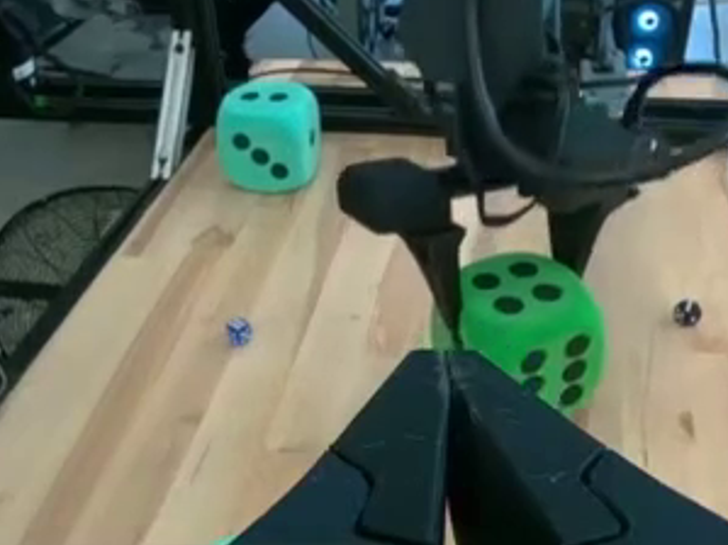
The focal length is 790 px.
[request] Could a parallel gripper set to 1.7 inches close around the teal die @ (269, 115)? Return a boolean.
[reply] False
[request] Check which of the teal die @ (269, 115) and the green die @ (534, 327) is farther from the camera.
[reply] That's the teal die.
[request] Measure how far the green die @ (534, 327) and the teal die @ (269, 115) are from each other.
[reply] 14.4 inches or so.
